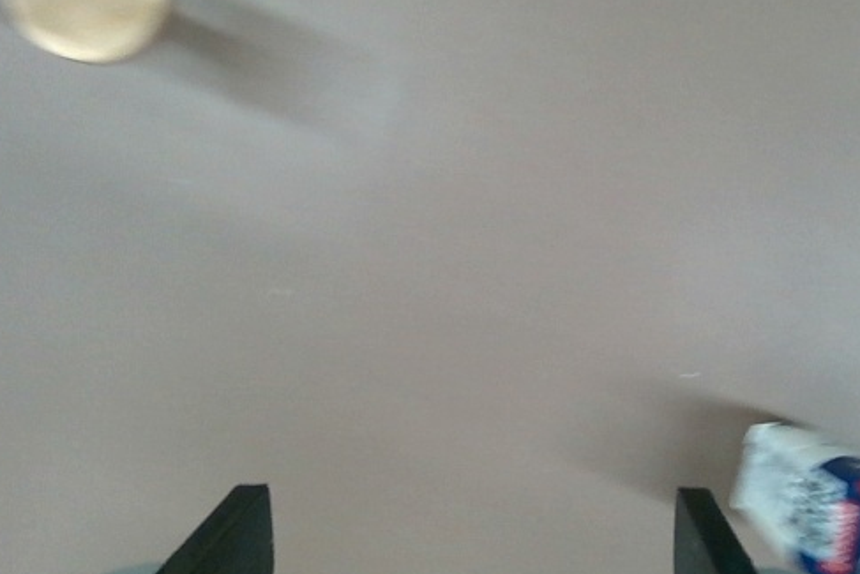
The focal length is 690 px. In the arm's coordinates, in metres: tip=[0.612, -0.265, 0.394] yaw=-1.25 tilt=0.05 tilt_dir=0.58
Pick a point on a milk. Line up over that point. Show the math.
Milk: pixel (855, 516)
Where the gripper would land: (510, 325)
Offset right in the picture ~ 0.204 m
Offset up in the picture ~ -0.097 m
Picture right, in the arm's axes = (cos(yaw), sin(yaw)) = (cos(-1.25), sin(-1.25)) = (0.315, -0.949)
Picture up, in the arm's axes = (-sin(yaw), cos(yaw)) = (0.949, 0.315)
Move = offset right * picture right + offset up * picture up = 0.204 * (0.315, -0.949) + (-0.097) * (0.949, 0.315) = (-0.028, -0.224) m
Goal = tip + move = (0.612, -0.265) + (-0.028, -0.224) = (0.584, -0.489) m
Length of the move = sqrt((-0.028)**2 + (-0.224)**2) = 0.226 m
Lined up before the move (within 0.02 m)? 0.226 >= 0.02, so no
